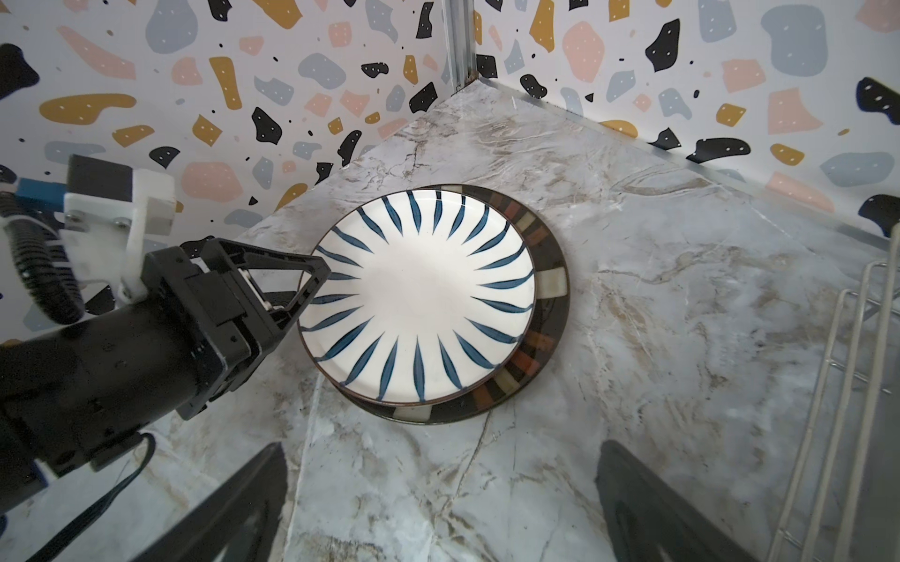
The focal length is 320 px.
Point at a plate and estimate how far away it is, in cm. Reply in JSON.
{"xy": [417, 317], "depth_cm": 25.8}
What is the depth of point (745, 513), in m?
0.185
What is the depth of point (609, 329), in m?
0.255
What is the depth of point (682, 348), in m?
0.240
